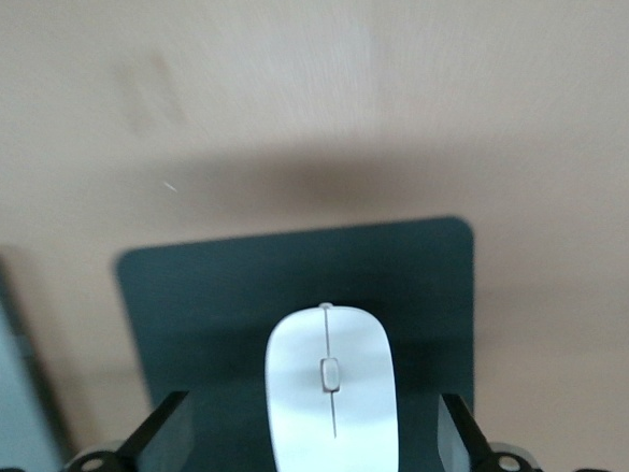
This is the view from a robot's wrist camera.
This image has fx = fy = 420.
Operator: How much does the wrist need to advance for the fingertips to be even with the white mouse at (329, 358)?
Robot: 22 mm
